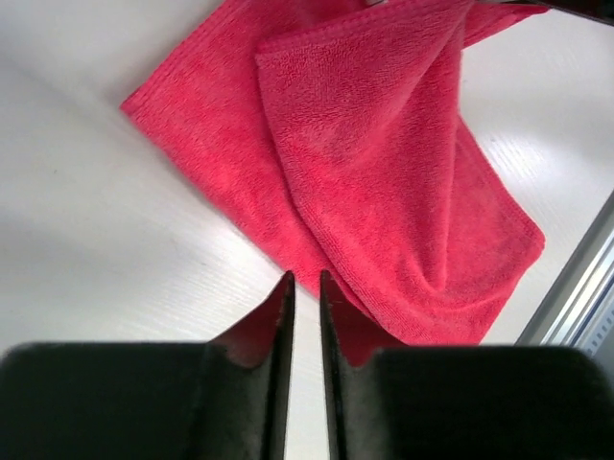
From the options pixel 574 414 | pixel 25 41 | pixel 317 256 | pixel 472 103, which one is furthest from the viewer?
pixel 472 103

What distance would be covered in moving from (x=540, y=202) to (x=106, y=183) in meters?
0.334

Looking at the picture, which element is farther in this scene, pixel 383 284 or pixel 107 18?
pixel 383 284

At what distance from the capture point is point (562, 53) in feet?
0.931

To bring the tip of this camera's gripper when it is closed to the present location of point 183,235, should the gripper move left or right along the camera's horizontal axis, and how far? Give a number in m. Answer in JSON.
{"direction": "left", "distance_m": 0.061}

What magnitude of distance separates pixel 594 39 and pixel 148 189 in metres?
0.353

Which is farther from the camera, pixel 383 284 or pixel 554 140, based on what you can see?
pixel 554 140

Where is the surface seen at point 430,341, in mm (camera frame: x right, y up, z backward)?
(88, -82, -268)

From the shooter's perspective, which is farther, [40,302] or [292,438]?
[292,438]

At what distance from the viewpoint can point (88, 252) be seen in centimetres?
17.2

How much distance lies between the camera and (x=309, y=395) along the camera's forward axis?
0.262 m

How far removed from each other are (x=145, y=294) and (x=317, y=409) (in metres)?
0.156

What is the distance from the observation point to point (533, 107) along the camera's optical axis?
0.286m

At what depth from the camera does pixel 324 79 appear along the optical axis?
0.573ft

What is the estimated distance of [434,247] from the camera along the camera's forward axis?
243 mm

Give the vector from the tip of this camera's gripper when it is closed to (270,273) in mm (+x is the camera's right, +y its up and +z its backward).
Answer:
(-20, -9, -68)

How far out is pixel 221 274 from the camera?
0.204m

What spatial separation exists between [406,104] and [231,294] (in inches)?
5.69

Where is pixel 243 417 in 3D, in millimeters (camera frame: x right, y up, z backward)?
(-10, -28, -55)

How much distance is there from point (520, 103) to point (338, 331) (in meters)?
0.270

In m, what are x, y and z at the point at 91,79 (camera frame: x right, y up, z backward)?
(-0.091, 0.062, -0.156)

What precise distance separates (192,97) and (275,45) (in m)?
0.045

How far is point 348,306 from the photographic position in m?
0.107

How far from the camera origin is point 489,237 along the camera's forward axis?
280 millimetres

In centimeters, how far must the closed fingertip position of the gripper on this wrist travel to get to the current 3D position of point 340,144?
7.8

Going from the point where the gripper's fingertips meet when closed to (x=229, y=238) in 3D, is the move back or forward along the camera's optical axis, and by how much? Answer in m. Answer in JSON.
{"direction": "forward", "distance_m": 0.051}

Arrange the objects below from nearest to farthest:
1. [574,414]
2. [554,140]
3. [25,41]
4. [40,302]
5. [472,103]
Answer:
[574,414] < [25,41] < [40,302] < [472,103] < [554,140]
